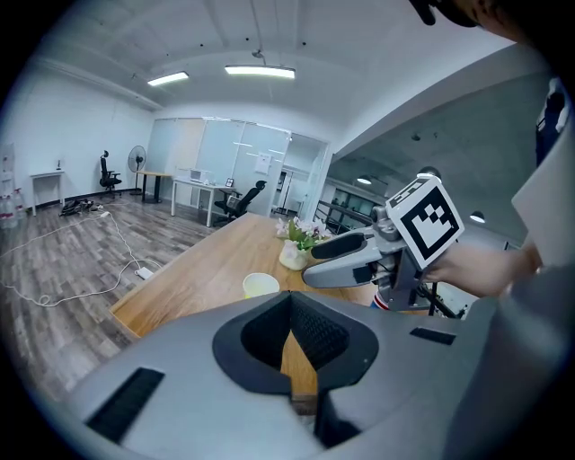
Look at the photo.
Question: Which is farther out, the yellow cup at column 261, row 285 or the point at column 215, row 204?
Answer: the point at column 215, row 204

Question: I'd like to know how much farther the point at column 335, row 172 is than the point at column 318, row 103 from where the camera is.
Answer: ~9.3 feet

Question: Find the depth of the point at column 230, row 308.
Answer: ~0.2 feet

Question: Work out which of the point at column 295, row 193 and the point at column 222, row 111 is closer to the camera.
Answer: the point at column 222, row 111

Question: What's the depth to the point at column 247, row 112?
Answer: ~8.9 feet

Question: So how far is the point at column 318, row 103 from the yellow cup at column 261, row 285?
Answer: ~13.0 feet

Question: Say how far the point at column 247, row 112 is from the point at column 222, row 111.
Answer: ~2.3 feet

